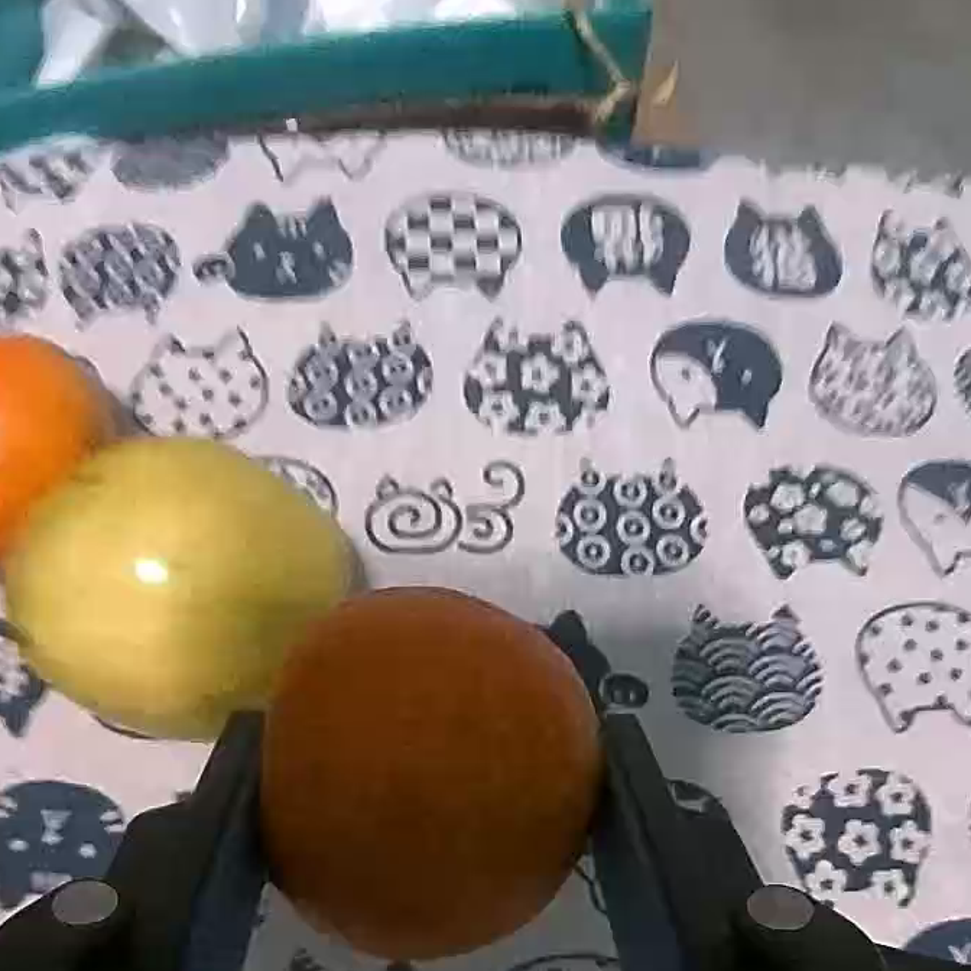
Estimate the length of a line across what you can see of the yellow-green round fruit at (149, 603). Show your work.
Physical size ≈ 6.5 cm
Edge pixels: (75, 701), (259, 463)
Apparent size = sqrt((259 - 75)^2 + (701 - 463)^2) = 301 px
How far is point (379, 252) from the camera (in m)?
0.266
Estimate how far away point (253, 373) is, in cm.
25.9
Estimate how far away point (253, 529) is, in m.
0.181
